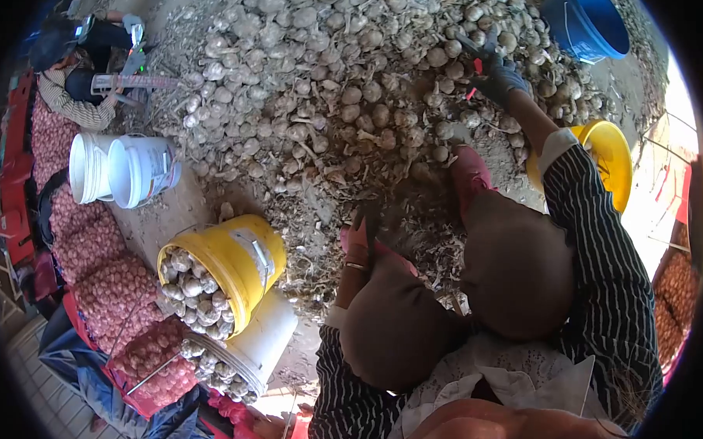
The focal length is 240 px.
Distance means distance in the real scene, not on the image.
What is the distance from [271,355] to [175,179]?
748mm

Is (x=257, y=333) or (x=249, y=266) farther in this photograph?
(x=257, y=333)

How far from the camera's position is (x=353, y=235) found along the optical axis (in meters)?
0.53

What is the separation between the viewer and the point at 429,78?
0.51 metres

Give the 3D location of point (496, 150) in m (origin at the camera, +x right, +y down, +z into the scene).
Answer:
(0.390, -0.183, 0.534)

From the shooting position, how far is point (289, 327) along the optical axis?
784 millimetres

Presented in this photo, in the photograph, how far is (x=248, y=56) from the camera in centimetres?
44.6

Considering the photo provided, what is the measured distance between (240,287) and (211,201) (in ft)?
1.47

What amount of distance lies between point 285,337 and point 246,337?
0.674 feet

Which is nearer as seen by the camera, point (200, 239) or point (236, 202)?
point (200, 239)

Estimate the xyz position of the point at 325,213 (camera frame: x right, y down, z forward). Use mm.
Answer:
(-75, -16, 697)

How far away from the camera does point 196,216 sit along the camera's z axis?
81.1 centimetres

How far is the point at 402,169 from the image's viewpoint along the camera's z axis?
23.28 inches

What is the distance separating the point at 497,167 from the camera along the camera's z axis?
21.64 inches

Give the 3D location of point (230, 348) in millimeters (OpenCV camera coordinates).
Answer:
(-326, 358, 521)

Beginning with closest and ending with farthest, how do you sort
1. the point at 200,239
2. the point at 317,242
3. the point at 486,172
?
the point at 200,239, the point at 486,172, the point at 317,242

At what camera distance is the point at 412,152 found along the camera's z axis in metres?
0.56

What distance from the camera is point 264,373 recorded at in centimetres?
57.0

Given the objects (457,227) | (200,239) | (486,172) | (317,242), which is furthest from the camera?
(317,242)

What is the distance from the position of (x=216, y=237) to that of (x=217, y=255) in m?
0.07

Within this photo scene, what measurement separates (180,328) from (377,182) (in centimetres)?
96.4

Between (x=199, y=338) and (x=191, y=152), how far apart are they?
1.863ft
